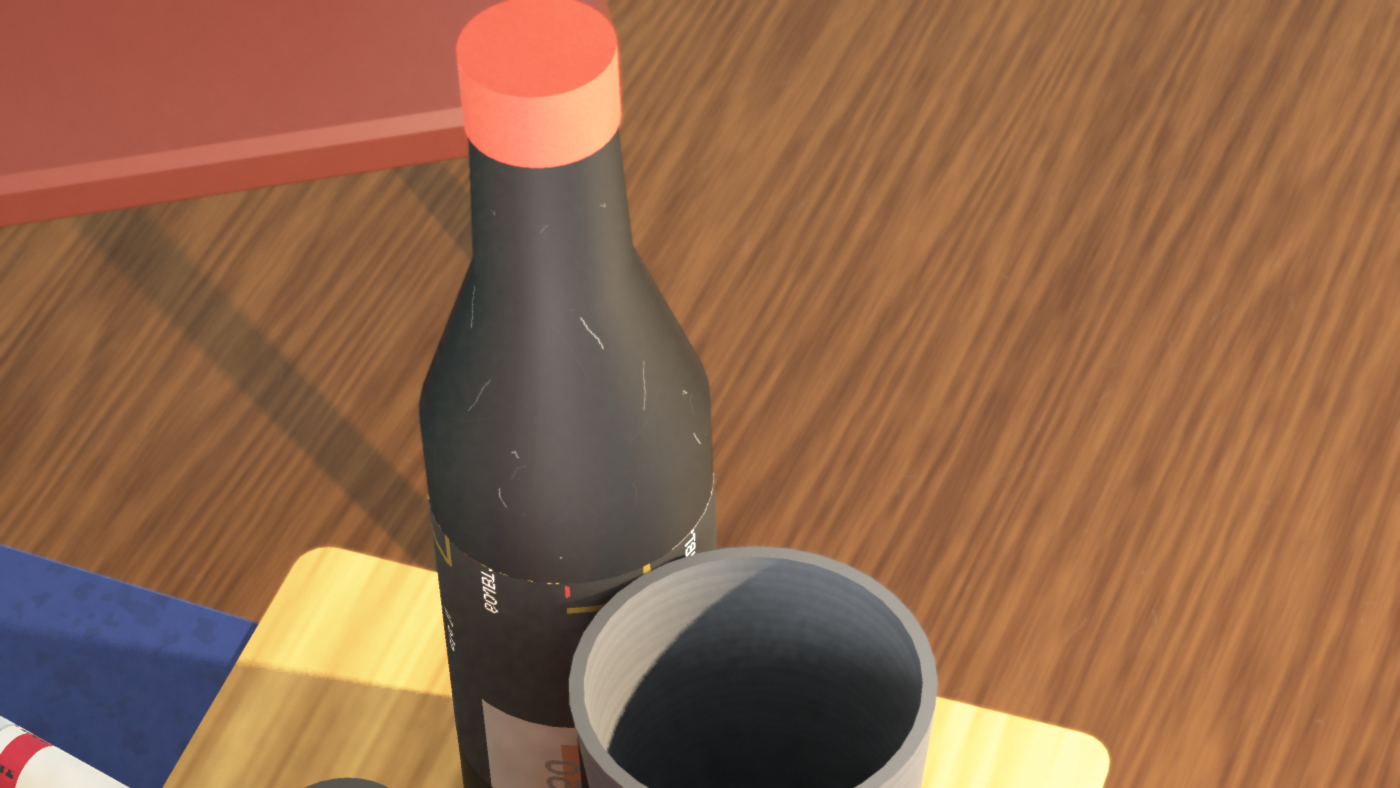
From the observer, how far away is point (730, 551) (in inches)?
28.62

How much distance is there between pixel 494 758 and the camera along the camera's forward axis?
2.525ft

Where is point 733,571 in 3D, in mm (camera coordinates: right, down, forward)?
(7, 37, 728)

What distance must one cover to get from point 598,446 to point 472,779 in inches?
4.72

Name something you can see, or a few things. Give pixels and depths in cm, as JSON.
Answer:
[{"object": "bottle", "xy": [551, 395], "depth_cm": 69.3}]

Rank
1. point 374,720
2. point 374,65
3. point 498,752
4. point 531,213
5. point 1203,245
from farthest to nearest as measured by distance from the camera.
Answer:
1. point 1203,245
2. point 374,65
3. point 374,720
4. point 498,752
5. point 531,213

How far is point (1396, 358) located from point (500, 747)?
4.735 ft

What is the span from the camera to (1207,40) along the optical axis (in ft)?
7.71

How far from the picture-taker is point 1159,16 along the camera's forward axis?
2369 mm

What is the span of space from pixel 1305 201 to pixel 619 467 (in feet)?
5.21

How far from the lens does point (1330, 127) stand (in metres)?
2.28

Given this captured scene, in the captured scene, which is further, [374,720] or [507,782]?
[374,720]

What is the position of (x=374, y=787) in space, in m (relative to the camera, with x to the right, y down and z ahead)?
(-0.064, 0.078, 0.697)

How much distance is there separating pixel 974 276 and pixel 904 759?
151.8 cm

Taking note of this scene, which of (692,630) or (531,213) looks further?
(692,630)

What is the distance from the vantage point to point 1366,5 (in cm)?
237.1

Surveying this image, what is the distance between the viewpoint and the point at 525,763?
0.76 m

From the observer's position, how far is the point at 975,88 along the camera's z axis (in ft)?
7.62
